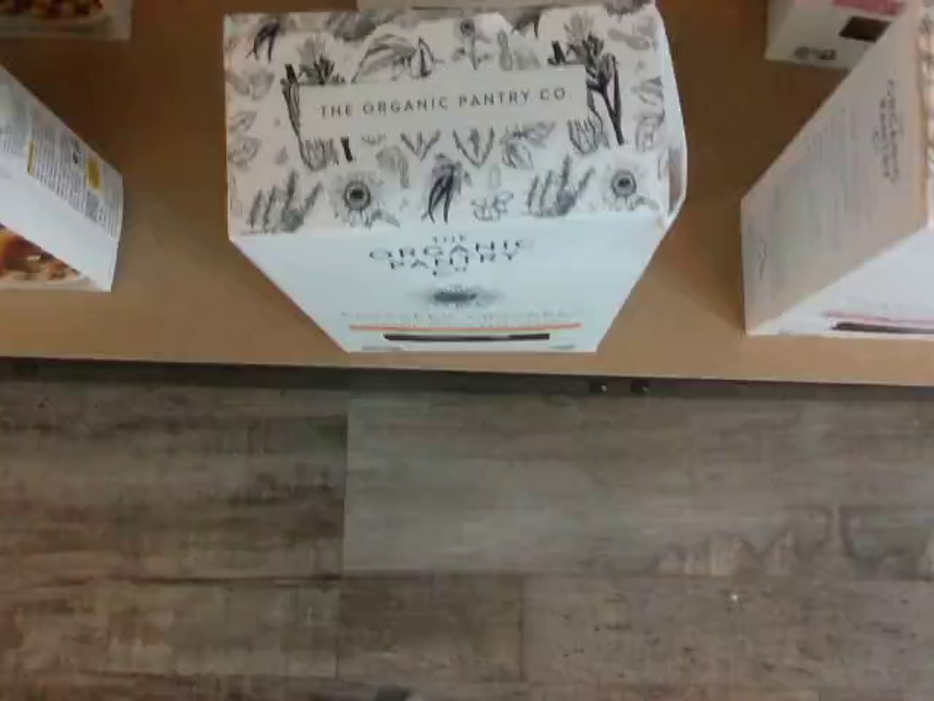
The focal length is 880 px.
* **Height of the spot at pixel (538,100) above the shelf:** 19 cm
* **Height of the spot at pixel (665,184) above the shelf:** 19 cm
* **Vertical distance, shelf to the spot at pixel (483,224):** 18 cm
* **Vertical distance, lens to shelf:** 41 cm
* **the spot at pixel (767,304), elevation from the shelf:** 4 cm
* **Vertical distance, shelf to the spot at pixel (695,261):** 0 cm
